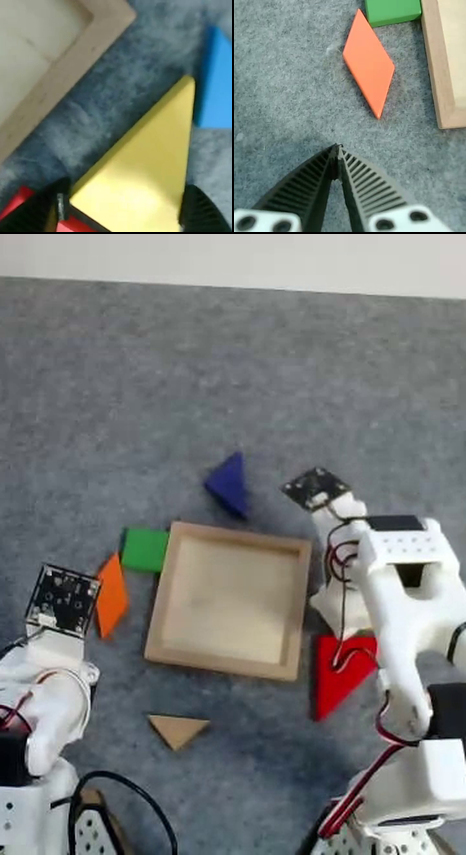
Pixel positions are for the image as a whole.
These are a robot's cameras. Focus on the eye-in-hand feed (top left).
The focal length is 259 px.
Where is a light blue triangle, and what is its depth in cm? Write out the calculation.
Pixel: (228, 86)
Edge pixels: (229, 41), (229, 128)
Size in pixels = 128 - 41 = 87 px
Real size ≈ 3.0 cm
Depth = focal length * real size / size in pixels = 259 * 3.0 / 87 = 8.9 cm
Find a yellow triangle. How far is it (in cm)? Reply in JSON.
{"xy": [145, 173], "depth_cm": 10.3}
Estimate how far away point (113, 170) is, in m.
0.10
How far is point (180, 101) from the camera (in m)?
0.09
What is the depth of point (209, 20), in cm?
9.0
